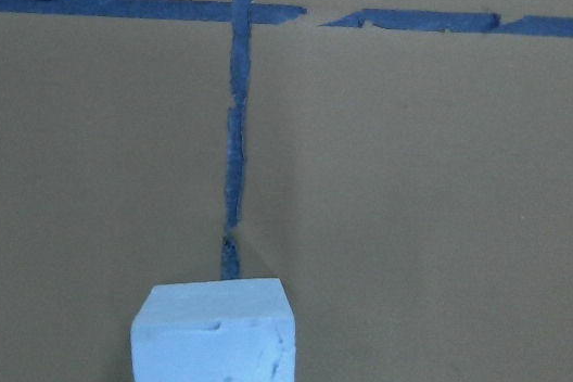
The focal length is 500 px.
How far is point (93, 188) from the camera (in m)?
0.241
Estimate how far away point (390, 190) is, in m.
0.242
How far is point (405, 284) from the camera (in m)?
0.240
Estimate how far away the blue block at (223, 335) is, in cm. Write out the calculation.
Actual size ≈ 5.9 cm
Edge pixels: (131, 335), (294, 335)
Size in pixels = 294 - 131 = 163 px
Distance = focal length · actual size / size in pixels = 500 · 5.9 / 163 = 18.1 cm
